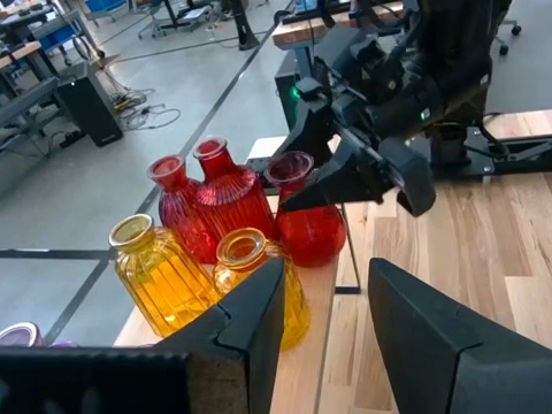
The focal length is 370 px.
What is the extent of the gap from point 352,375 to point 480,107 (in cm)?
38.1

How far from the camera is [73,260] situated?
7.432 feet

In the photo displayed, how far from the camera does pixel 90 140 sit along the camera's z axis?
364.0 centimetres

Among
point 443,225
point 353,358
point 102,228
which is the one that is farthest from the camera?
point 102,228

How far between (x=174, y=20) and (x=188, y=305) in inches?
237.48

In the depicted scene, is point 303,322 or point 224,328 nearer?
point 224,328

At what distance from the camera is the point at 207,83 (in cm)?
398.4

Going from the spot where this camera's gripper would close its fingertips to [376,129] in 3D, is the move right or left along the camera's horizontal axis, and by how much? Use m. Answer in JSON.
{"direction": "right", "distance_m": 0.062}

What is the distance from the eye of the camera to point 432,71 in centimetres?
28.6

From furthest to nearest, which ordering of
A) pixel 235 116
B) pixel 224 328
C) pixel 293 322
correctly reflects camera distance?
pixel 235 116, pixel 293 322, pixel 224 328

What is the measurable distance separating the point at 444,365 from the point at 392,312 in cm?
2.2

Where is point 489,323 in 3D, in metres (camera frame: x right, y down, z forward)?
(0.039, 0.021, 0.065)

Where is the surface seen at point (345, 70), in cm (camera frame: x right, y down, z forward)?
(5.0, -9.8, 26.5)

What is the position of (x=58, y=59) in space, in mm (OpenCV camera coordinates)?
(-2369, -1613, 4191)

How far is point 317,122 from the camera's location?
0.336 m

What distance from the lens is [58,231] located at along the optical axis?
2.545 meters

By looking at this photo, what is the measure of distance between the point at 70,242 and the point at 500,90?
9.857 ft

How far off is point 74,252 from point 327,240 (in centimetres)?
236.5

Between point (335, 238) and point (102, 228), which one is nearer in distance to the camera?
point (335, 238)

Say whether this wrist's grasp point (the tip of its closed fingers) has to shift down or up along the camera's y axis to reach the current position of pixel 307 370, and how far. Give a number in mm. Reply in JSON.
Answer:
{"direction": "down", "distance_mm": 104}

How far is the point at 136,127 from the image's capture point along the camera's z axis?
358.4cm

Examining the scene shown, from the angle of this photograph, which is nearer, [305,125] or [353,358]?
[305,125]

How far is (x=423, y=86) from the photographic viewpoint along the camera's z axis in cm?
28.7

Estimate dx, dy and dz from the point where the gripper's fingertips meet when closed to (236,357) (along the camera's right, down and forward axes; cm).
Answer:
(-2.3, 0.2, -5.3)

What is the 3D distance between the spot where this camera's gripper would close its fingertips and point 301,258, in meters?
0.236

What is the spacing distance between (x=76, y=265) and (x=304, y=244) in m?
2.241

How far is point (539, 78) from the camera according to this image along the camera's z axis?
7.934 feet
